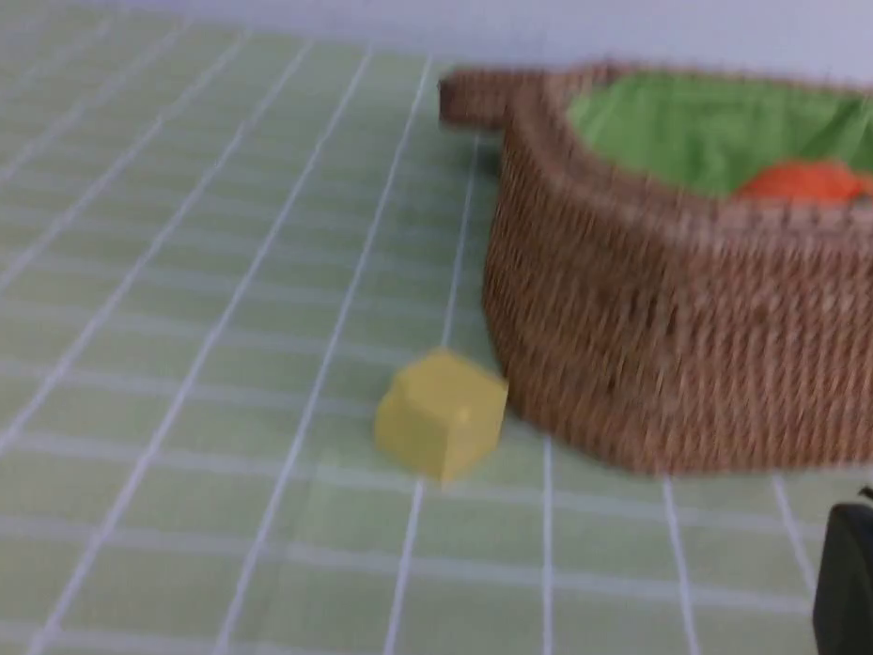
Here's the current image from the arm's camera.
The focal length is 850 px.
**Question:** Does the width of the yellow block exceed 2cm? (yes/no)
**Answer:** yes

